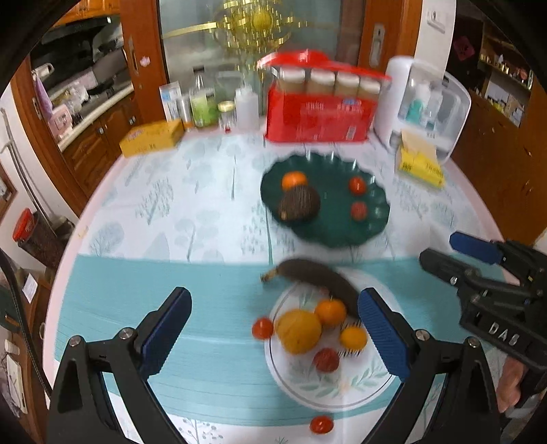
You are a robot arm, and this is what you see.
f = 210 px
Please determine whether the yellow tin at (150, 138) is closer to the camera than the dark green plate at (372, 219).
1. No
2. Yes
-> 1. No
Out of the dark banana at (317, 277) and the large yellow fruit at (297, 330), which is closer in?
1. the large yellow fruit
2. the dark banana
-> 1. the large yellow fruit
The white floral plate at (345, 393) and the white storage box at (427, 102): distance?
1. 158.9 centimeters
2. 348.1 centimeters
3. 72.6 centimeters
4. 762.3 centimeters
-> 3. 72.6 centimeters
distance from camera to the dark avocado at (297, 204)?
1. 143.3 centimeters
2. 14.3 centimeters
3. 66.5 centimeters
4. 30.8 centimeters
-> 4. 30.8 centimeters
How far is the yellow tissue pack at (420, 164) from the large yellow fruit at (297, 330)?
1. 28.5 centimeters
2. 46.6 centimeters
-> 2. 46.6 centimeters
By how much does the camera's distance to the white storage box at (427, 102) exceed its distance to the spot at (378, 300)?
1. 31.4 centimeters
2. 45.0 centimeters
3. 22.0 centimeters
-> 1. 31.4 centimeters
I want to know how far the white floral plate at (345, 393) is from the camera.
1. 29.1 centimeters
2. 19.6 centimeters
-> 2. 19.6 centimeters
